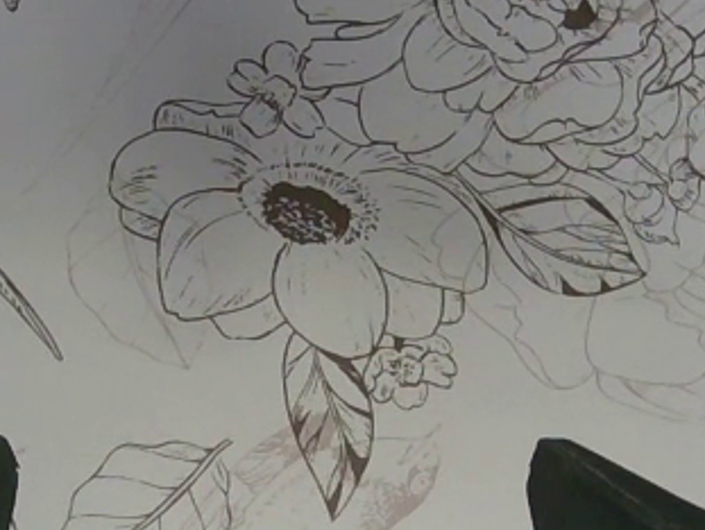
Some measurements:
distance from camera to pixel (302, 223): 23 centimetres
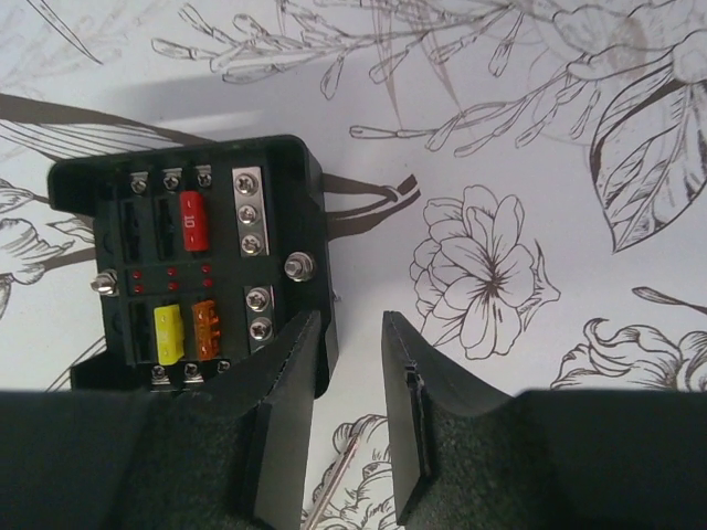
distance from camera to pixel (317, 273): 15 centimetres
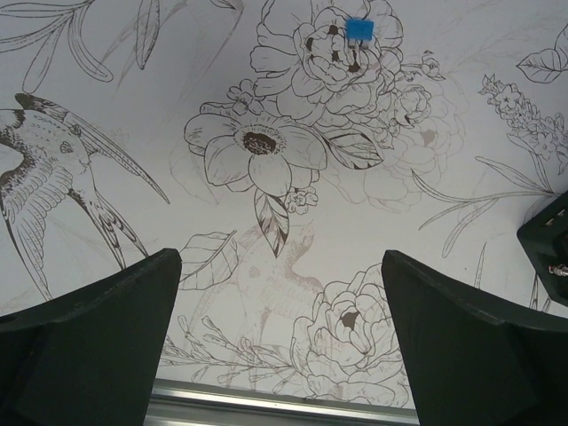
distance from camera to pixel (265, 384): 27 centimetres
